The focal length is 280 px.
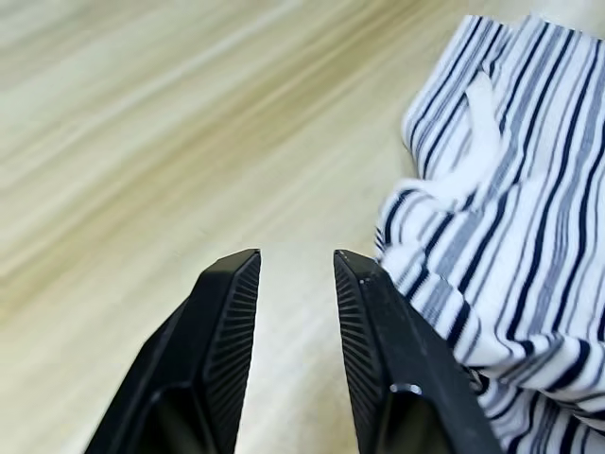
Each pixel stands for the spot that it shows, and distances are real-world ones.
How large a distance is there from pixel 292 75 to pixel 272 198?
0.431ft

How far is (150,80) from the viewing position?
26.4 cm

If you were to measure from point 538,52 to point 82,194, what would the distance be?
1.166 ft

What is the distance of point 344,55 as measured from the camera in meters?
0.252

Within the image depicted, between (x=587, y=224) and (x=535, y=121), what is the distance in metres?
0.078

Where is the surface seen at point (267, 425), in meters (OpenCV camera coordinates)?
(-0.016, 0.078, 0.123)

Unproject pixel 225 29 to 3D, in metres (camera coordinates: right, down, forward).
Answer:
(-0.082, -0.220, 0.296)

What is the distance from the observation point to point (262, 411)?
12.5cm

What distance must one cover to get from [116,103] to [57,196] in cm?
10.2

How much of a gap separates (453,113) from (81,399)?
275 millimetres

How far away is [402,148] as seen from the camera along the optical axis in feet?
0.628

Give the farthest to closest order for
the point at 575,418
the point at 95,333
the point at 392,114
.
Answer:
the point at 392,114 > the point at 95,333 > the point at 575,418

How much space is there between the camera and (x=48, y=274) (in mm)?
173

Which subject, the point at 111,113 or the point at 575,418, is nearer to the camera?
the point at 575,418

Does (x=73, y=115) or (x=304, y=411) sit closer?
(x=304, y=411)

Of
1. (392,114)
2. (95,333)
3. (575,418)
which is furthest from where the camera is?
(392,114)

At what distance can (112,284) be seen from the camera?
0.541 feet

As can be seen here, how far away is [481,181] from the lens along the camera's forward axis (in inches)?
6.47

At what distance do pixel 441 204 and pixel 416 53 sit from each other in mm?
163

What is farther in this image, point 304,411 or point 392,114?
point 392,114

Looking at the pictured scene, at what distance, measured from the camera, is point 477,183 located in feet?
0.537

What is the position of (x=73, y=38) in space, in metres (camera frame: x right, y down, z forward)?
(-0.271, -0.240, 0.330)

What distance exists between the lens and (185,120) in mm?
231
